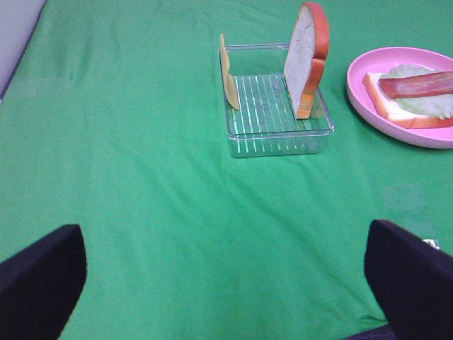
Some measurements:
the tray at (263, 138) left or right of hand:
Right.
